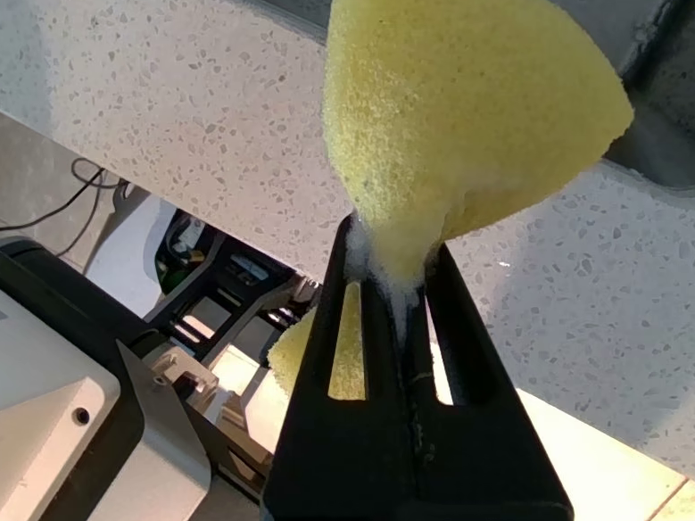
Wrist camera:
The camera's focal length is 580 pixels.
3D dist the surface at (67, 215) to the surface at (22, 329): 112.0 centimetres.
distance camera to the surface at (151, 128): 26.7 centimetres.
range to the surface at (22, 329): 34.9 centimetres.
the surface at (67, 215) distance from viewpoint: 135.4 centimetres.
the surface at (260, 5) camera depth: 23.8 centimetres.
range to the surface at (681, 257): 22.0 centimetres.
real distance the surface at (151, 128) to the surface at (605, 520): 132.3 centimetres.
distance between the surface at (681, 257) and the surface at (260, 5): 19.5 centimetres.
